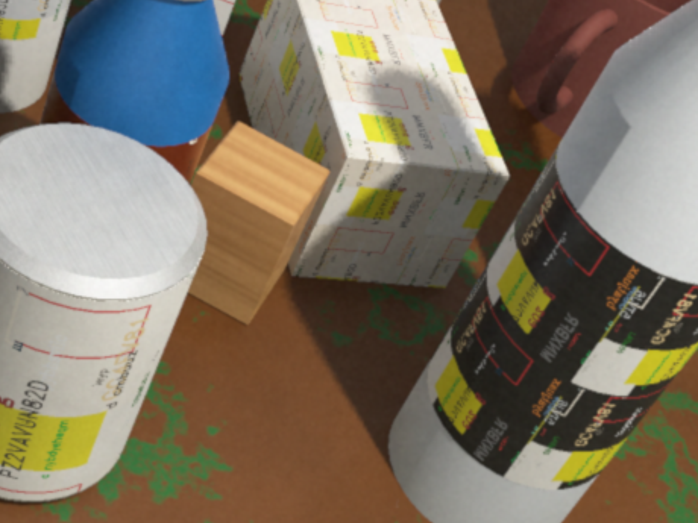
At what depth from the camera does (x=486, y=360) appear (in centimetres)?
49.4

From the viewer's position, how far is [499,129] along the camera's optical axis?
0.735 metres

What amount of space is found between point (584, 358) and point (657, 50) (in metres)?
0.105

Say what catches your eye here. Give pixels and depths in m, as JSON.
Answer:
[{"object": "bottle", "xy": [665, 196], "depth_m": 0.424}, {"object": "box", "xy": [374, 123], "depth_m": 0.579}, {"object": "block", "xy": [251, 217], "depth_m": 0.543}, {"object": "can", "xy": [53, 308], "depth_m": 0.415}]

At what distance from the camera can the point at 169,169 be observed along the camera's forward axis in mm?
456

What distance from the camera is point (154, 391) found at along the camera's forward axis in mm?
536

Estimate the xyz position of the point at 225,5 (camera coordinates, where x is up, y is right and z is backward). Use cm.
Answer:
(10.8, -5.2, -60.6)

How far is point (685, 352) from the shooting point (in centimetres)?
47.5

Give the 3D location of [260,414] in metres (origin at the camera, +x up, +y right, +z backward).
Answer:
(-0.058, -0.034, -0.546)

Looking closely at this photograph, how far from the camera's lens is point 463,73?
628 millimetres

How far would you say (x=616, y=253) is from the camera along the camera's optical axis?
1.451 ft

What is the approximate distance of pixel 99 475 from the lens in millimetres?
491
